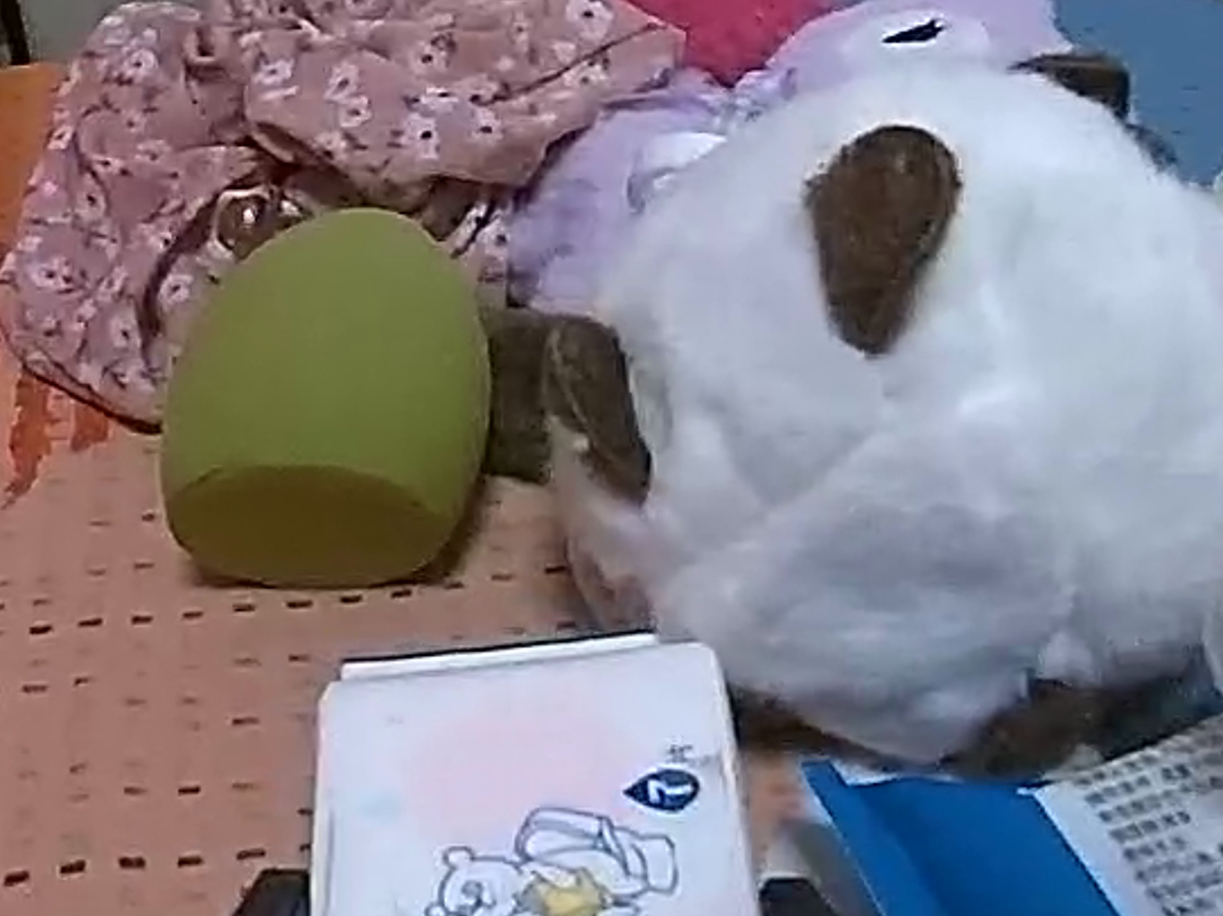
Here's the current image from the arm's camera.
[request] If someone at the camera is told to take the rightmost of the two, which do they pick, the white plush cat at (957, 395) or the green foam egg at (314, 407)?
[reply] The white plush cat.
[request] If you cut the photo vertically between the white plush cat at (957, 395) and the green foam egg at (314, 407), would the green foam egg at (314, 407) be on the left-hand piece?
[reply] Yes.
